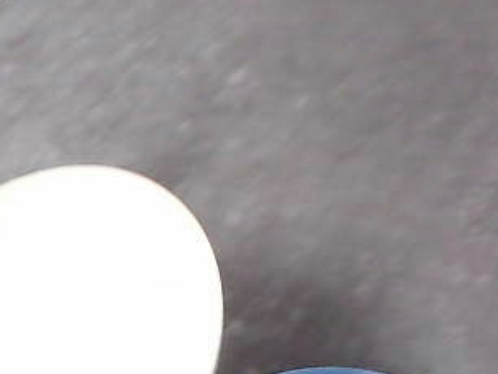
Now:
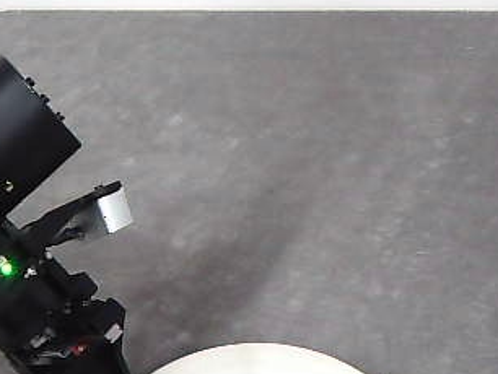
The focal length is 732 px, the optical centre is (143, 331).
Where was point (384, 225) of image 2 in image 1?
[472, 198]
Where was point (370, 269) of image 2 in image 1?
[452, 250]
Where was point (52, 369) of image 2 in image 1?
moved
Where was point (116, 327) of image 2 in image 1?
moved
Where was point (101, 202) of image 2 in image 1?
moved
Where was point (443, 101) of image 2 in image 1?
out of view
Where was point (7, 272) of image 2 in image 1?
moved
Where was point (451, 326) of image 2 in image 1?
out of view
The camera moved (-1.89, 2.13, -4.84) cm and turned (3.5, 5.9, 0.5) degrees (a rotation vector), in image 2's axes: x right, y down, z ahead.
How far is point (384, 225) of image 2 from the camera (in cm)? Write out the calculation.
In image 1: (472, 198)
Lens distortion: small
Without the rotation = (472, 198) rotated by (-3.5, -5.9, -0.5) degrees = (382, 246)
Shift in y = 246 - 225 = 21 px
Pixels from centre = 246 - 331 = -85 px
Depth = (focal length × move down - pixels from centre × move ahead) / shift = (732 × 2.13 - (-85) × (-4.84)) / 21 = (1559.16 - 411.4) / 21 = 1147.76 / 21 = 54.7 cm
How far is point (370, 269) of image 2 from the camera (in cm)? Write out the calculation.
In image 1: (452, 250)
Lens distortion: small
Without the rotation = (452, 250) rotated by (-3.5, -5.9, -0.5) degrees = (365, 295)
Shift in y = 295 - 269 = 26 px
Pixels from centre = 295 - 331 = -36 px
Depth = (focal length × move down - pixels from centre × move ahead) / shift = (732 × 2.13 - (-36) × (-4.84)) / 26 = (1559.16 - 174.24) / 26 = 1384.92 / 26 = 53.3 cm
